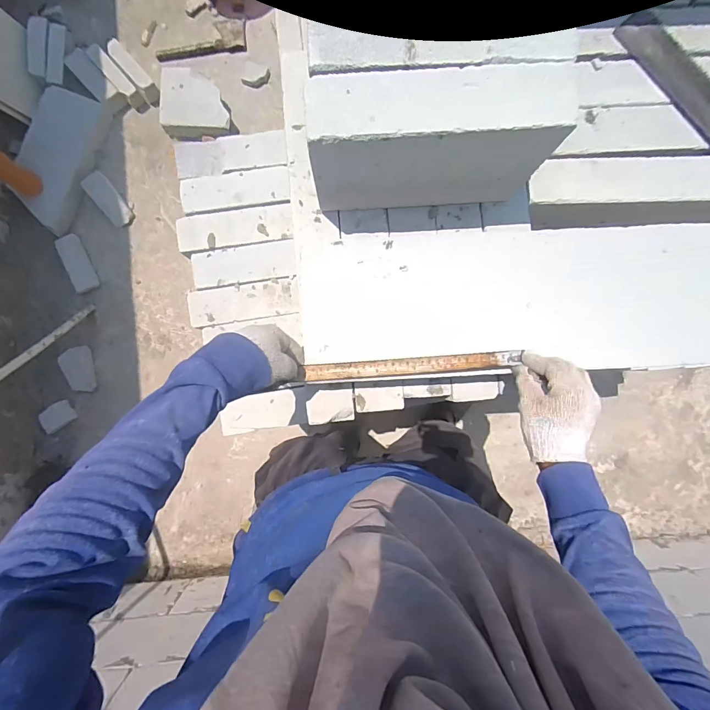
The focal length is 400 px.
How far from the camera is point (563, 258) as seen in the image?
21.67 inches

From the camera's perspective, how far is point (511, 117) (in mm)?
429

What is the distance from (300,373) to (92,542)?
29.8 centimetres

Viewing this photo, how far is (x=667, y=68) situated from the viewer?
62.5cm

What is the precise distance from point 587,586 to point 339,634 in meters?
0.314

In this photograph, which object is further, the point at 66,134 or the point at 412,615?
the point at 66,134

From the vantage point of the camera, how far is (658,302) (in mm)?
553

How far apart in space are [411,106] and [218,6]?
4.456 feet

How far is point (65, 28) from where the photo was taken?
1.310 metres

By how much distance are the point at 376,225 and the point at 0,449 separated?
1.328 metres

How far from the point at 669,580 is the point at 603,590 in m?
1.084

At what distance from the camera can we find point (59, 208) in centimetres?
129.8

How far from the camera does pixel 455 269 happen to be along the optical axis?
0.553m

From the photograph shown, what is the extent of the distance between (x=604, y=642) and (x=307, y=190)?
2.040ft

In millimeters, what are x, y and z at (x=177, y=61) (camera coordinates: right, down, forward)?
(-595, -982, 1340)

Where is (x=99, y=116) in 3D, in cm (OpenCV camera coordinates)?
(-81.7, -76.2, 127.8)

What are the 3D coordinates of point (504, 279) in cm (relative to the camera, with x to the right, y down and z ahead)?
(20.4, -10.3, 54.7)

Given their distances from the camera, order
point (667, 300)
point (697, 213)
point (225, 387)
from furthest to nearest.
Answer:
point (697, 213) → point (667, 300) → point (225, 387)

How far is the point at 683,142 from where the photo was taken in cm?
62.3

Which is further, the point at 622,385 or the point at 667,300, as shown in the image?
the point at 622,385

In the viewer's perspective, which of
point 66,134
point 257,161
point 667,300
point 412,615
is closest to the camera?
point 412,615

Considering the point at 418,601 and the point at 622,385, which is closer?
the point at 418,601

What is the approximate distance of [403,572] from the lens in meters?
0.262
